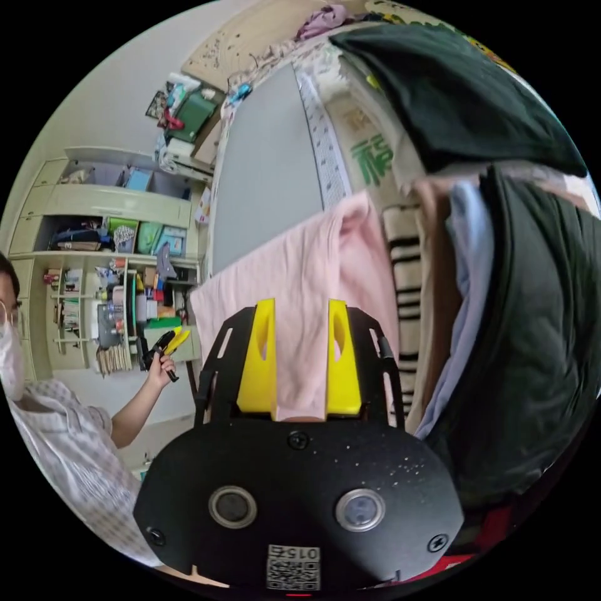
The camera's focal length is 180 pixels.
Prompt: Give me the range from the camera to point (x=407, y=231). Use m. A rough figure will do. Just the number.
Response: 0.16

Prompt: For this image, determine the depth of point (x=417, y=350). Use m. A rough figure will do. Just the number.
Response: 0.17

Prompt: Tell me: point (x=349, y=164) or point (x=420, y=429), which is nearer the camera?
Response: point (x=420, y=429)

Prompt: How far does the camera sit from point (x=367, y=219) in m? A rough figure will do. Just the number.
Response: 0.19

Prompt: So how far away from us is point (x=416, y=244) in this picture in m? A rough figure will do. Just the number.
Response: 0.16

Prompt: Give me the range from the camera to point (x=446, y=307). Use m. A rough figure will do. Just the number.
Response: 0.13

